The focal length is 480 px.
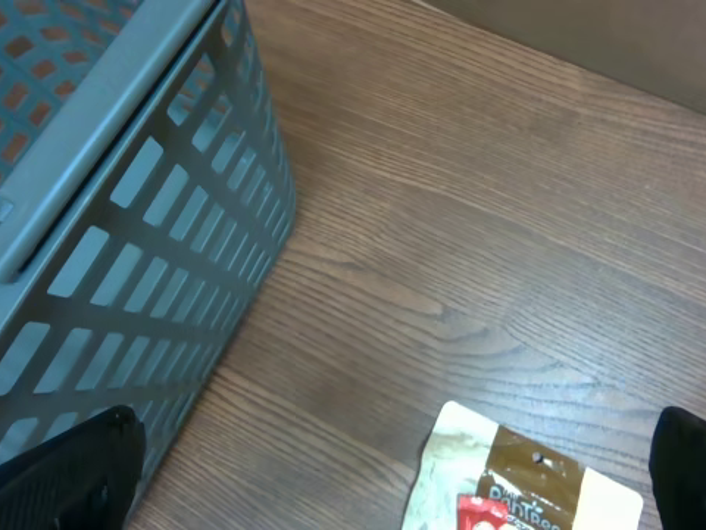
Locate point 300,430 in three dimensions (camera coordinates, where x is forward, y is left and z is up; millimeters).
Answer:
(372, 40, -128)

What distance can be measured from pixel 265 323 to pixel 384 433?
0.130 m

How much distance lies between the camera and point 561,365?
35.9cm

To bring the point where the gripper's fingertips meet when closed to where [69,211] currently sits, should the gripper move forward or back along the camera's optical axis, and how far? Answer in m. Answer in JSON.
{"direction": "forward", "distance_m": 0.041}

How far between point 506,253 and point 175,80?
0.299 meters

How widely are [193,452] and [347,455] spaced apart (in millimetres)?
120

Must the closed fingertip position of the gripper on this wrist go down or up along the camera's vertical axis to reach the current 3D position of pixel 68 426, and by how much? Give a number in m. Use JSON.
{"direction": "down", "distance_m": 0.032}

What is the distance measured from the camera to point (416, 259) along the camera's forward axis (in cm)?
39.5

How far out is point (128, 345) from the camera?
0.730 feet

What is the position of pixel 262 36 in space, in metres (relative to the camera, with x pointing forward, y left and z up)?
(0.471, 0.087, 0.222)

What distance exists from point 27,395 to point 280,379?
0.228m

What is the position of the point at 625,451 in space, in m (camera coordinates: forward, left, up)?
(0.338, -0.203, -0.139)

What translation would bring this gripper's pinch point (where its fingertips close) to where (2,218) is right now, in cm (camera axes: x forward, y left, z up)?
(3.3, 9.6, 4.6)

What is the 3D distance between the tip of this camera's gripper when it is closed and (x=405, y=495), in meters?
0.292

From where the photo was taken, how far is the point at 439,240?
39.7 cm

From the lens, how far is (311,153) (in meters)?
0.432

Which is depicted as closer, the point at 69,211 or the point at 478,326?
the point at 69,211

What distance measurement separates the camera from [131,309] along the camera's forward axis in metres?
0.214

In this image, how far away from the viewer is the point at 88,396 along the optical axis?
0.684 ft

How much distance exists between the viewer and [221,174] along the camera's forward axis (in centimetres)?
23.6

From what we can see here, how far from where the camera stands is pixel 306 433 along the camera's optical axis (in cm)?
37.1

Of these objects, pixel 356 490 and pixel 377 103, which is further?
pixel 377 103

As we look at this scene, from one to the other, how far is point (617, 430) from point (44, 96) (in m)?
0.520

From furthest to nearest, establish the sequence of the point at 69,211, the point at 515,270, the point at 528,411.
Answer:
1. the point at 515,270
2. the point at 528,411
3. the point at 69,211

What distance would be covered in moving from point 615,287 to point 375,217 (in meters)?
0.205

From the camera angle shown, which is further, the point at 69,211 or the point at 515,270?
the point at 515,270

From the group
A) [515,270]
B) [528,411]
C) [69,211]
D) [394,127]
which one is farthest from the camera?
[394,127]
